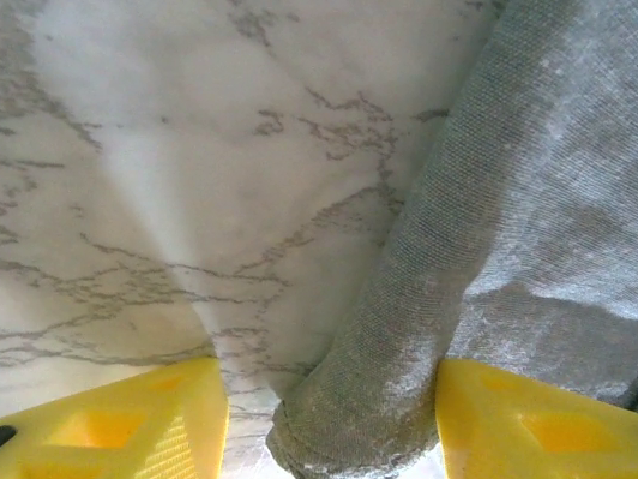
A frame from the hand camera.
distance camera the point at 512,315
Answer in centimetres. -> 9.7 centimeters.
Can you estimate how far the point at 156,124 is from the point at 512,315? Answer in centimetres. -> 7.8 centimeters.
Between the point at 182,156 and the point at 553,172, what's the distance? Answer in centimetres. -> 5.8 centimeters.
